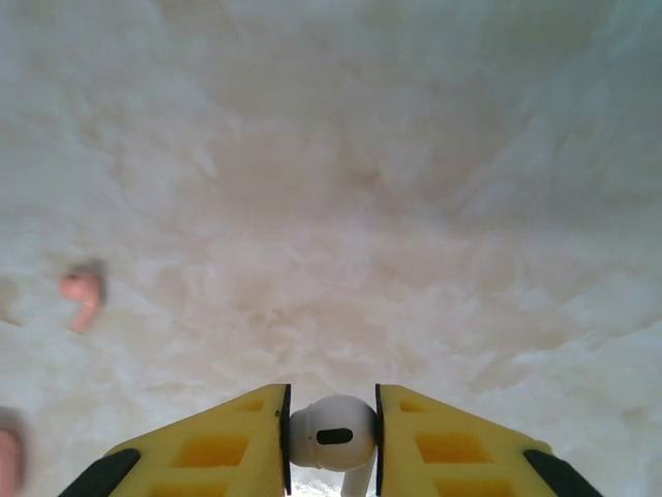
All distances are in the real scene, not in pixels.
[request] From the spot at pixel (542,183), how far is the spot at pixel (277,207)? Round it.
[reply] 5 inches or so.
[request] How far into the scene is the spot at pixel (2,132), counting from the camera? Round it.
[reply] Approximately 9 inches.
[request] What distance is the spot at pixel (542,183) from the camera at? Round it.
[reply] The depth is 8 inches.
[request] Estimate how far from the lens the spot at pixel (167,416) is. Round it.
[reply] Its depth is about 8 inches.
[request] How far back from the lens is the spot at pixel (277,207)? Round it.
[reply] 8 inches from the camera.
